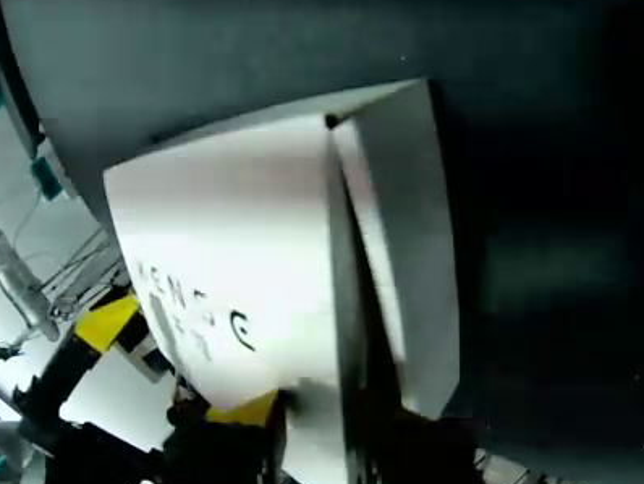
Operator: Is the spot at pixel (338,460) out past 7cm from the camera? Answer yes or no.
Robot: Yes
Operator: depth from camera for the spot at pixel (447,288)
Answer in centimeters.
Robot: Roughly 10.3cm
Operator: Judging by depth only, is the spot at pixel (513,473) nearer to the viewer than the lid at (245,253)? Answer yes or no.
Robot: No
